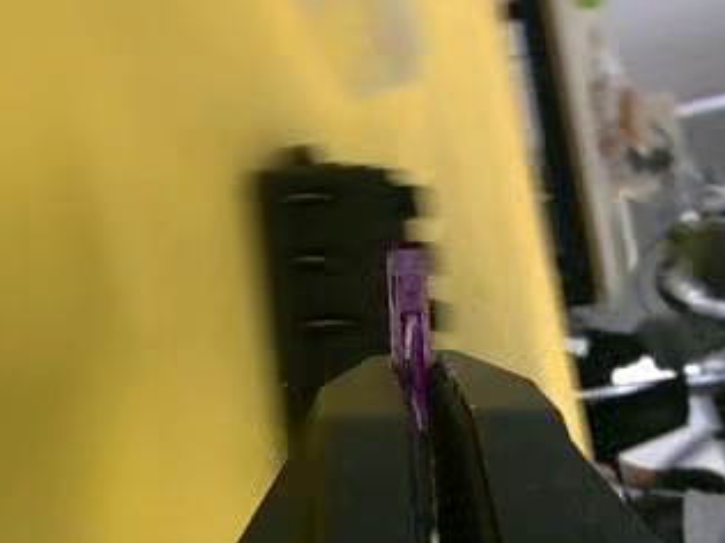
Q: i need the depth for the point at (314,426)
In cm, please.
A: 7.8 centimetres.
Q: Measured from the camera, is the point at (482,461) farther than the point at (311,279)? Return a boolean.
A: False
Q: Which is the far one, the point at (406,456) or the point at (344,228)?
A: The point at (344,228).
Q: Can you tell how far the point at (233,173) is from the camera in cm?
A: 20.9 centimetres.
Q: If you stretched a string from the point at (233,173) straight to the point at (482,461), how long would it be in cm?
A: 14.8 centimetres.
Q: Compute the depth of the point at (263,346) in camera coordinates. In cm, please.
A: 20.4 centimetres.
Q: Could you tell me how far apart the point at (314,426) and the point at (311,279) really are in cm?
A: 12.5 centimetres.
